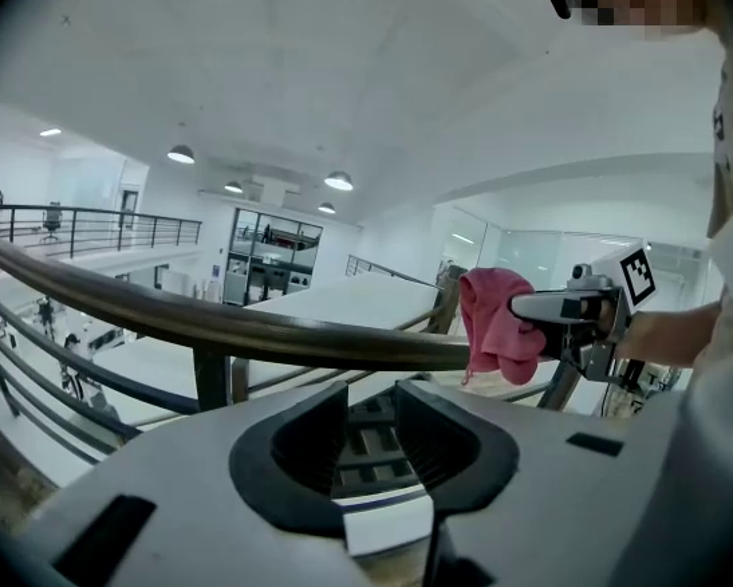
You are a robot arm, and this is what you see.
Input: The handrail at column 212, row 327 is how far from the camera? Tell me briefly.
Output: Roughly 0.29 metres from the viewpoint.
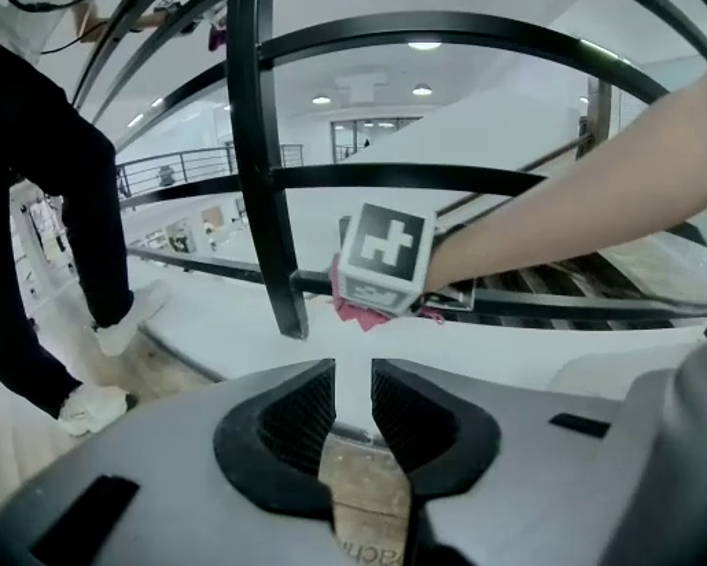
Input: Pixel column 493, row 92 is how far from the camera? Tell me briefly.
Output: Roughly 0.98 metres from the viewpoint.
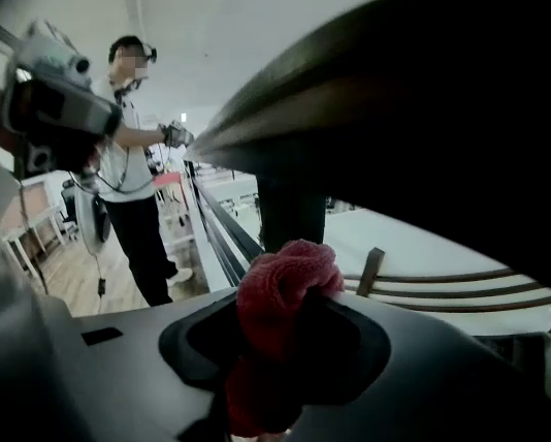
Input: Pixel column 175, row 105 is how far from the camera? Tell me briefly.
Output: Roughly 2.90 metres from the viewpoint.
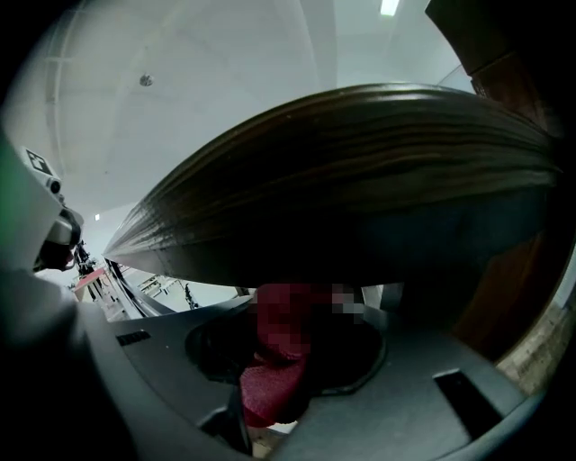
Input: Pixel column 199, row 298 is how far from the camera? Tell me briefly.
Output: Roughly 3.24 metres from the viewpoint.
